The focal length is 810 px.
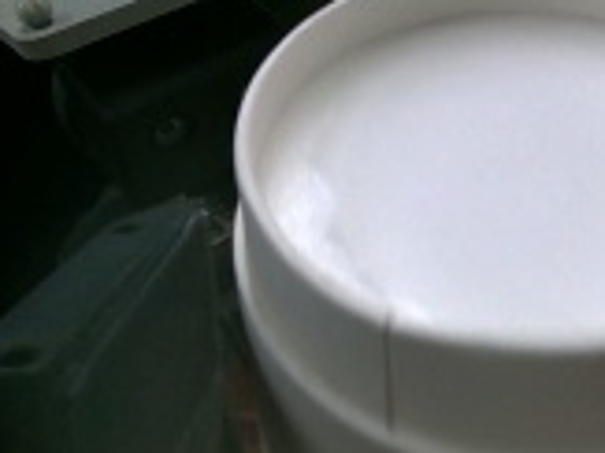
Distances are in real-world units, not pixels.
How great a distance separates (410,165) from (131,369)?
3.2cm

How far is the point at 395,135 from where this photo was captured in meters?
0.083

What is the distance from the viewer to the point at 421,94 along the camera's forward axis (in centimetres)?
8.6

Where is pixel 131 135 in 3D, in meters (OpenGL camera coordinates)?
(-0.033, 0.018, -0.170)

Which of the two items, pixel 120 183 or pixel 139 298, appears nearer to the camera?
pixel 139 298

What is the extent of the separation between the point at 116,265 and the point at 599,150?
0.049m

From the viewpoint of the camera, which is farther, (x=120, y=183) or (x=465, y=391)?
(x=120, y=183)

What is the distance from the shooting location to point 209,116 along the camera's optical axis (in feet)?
0.584

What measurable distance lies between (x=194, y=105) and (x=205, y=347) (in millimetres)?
90

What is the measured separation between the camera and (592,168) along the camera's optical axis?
76mm

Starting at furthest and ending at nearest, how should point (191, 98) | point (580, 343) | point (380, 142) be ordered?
point (191, 98) → point (380, 142) → point (580, 343)

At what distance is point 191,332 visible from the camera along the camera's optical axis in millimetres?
90

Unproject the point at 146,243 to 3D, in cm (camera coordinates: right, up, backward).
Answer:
(-1.5, -0.2, -8.7)

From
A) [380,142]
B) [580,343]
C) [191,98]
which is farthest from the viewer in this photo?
[191,98]

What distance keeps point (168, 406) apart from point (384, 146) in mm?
33

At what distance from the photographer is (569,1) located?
3.60 inches

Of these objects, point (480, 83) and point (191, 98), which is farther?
point (191, 98)

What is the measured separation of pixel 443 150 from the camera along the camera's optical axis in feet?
0.264

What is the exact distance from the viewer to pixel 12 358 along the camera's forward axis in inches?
2.74

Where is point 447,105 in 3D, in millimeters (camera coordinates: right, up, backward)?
(15, 13, -85)

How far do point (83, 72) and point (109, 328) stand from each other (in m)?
0.105

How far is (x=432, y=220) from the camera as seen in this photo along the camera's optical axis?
0.074 m
